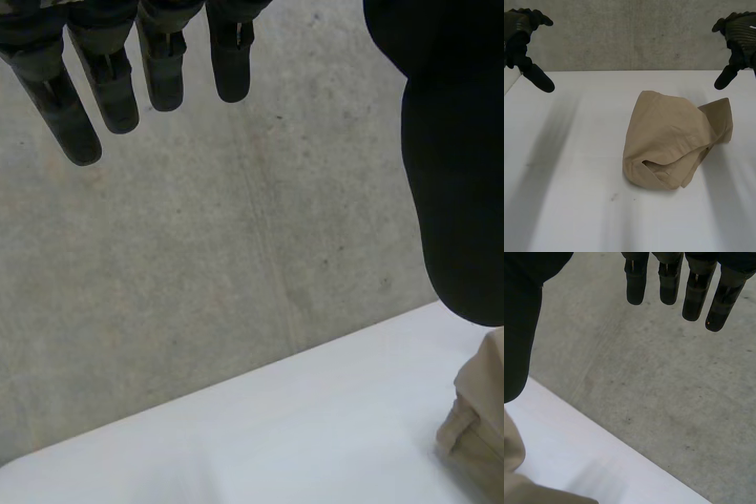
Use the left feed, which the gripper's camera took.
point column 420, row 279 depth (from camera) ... 0.83 meters
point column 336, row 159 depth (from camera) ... 0.75 meters
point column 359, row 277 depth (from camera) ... 0.79 meters
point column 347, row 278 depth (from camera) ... 0.79 meters
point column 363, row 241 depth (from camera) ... 0.79 meters
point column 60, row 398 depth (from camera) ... 0.68 meters
